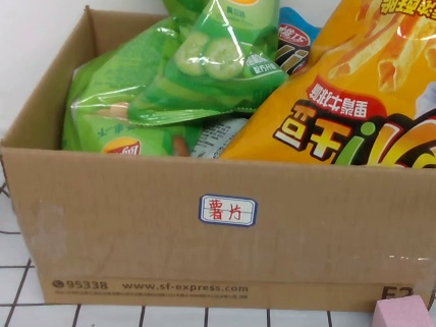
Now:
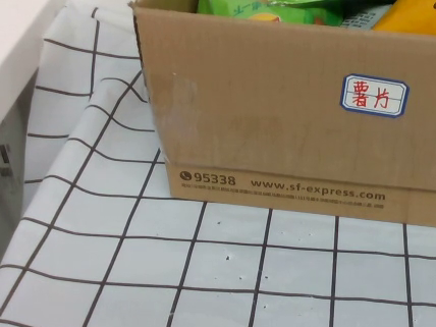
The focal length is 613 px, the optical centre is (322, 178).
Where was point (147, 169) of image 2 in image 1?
[20, 274]
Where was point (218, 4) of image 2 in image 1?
[83, 126]
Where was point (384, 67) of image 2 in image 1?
[234, 188]
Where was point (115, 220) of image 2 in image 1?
out of view
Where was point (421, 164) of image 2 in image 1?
[275, 261]
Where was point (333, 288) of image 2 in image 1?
out of view
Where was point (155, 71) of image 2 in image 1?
[22, 199]
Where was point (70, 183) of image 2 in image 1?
out of view
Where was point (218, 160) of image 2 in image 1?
[89, 268]
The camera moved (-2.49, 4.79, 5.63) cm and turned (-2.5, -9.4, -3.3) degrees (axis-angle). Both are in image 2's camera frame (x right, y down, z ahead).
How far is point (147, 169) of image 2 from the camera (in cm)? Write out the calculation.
Match in image 1: (20, 274)
Lens distortion: small
With the camera's turn undone = (20, 274) rotated by (2.5, 9.4, 3.3) degrees = (134, 228)
Shift in y = 228 - 169 = 59 px
Pixels from centre = 228 - 178 = 50 px
Depth = (focal length · move down - pixels from centre · move ahead) / shift = (613 · 4.79 - 50 · 5.63) / 59 = (2936.27 - 281.5) / 59 = 2654.77 / 59 = 45.0 cm
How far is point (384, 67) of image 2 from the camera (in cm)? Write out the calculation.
Match in image 1: (234, 188)
Lens distortion: small
With the camera's turn undone = (234, 188) rotated by (2.5, 9.4, 3.3) degrees = (335, 159)
Shift in y = 159 - 67 = 92 px
Pixels from centre = 159 - 178 = -19 px
Depth = (focal length · move down - pixels from centre · move ahead) / shift = (613 · 4.79 - (-19) · 5.63) / 92 = (2936.27 - (-106.97)) / 92 = 3043.24 / 92 = 33.1 cm
